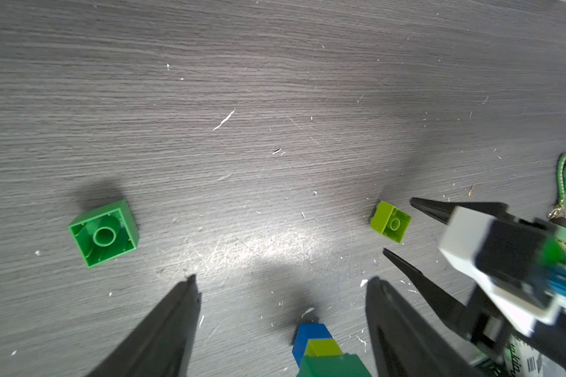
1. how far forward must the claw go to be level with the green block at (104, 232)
approx. 74 millimetres
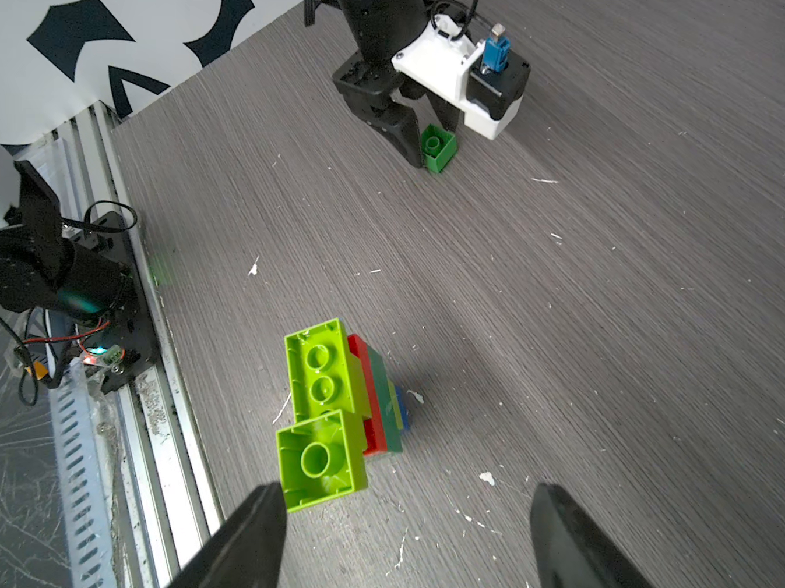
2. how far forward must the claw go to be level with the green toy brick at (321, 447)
approx. 60 millimetres
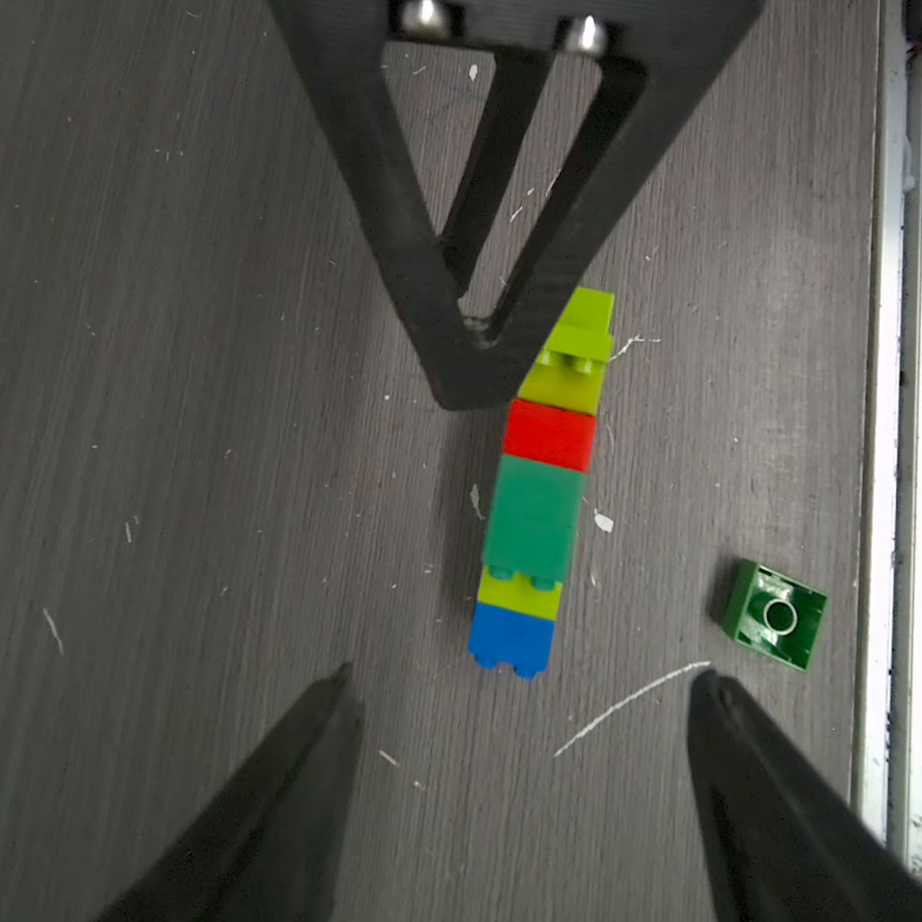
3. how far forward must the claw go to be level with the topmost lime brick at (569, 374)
approx. 133 millimetres
